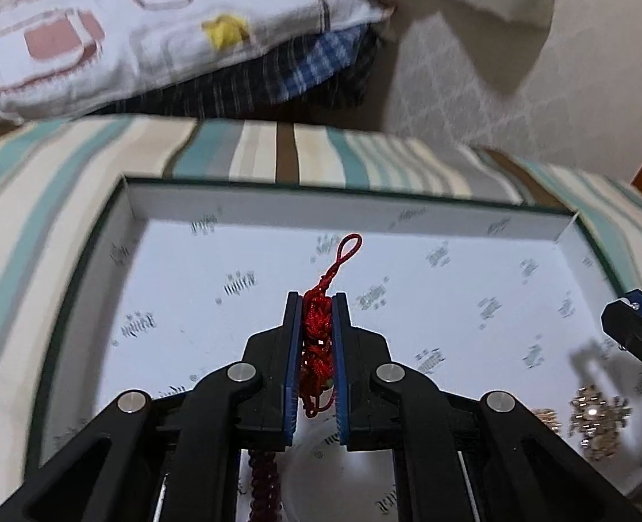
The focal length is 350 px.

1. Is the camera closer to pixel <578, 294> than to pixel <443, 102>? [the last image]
yes
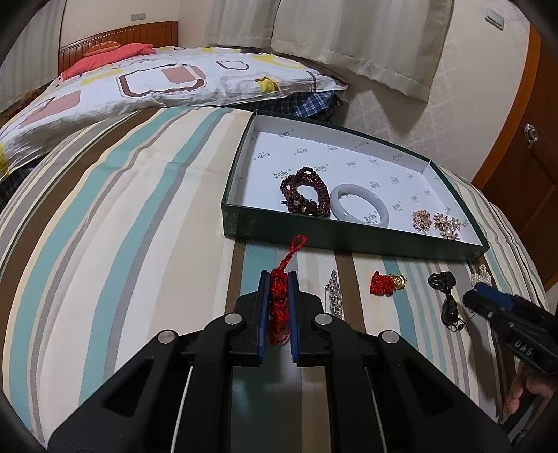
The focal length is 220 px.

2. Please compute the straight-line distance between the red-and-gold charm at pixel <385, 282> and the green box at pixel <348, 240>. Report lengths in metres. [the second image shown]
0.047 meters
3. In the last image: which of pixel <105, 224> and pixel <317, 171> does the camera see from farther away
pixel <317, 171>
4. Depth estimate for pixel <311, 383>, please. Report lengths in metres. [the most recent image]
0.103 meters
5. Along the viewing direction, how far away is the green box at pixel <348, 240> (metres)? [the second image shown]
0.166 meters
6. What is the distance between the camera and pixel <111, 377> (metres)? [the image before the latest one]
0.141 meters
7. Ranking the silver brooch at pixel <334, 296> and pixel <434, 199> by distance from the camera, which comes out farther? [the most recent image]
pixel <434, 199>
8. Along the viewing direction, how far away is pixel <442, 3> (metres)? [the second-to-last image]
0.618 meters
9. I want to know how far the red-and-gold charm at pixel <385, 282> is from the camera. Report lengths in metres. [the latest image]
0.153 meters
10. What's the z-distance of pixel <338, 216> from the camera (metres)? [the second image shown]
0.202 meters
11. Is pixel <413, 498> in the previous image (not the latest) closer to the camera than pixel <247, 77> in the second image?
yes
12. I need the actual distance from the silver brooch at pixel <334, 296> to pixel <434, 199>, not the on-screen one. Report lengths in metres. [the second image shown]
0.272 meters
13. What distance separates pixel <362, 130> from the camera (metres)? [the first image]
1.003 meters
